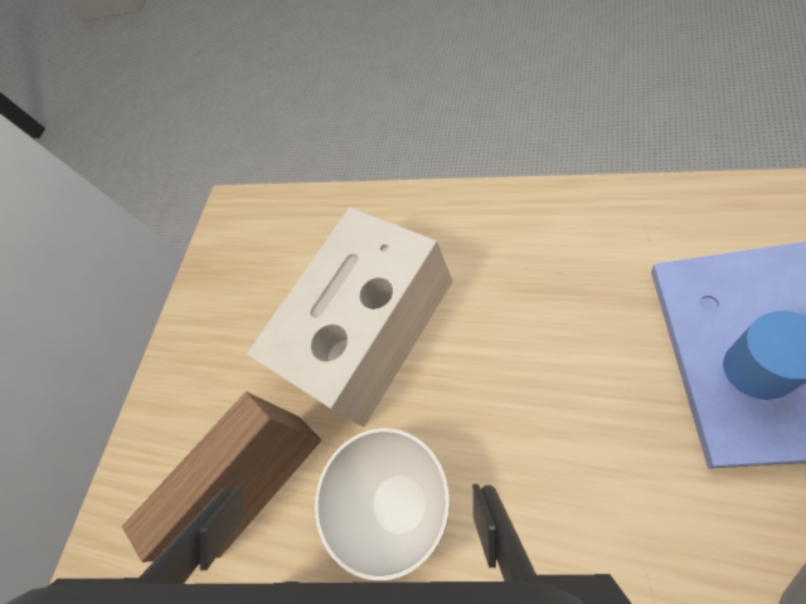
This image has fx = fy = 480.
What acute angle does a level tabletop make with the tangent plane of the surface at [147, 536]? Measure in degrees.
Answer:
0
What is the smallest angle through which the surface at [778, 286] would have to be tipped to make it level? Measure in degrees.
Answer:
0
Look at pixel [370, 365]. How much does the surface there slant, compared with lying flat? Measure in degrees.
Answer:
90
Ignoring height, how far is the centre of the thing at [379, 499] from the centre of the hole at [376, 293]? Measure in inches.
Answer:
6
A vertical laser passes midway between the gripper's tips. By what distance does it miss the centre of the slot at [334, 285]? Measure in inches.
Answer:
7
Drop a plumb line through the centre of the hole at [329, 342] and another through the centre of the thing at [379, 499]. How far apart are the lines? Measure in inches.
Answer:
4
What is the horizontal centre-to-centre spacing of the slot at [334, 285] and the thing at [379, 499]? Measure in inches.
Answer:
6
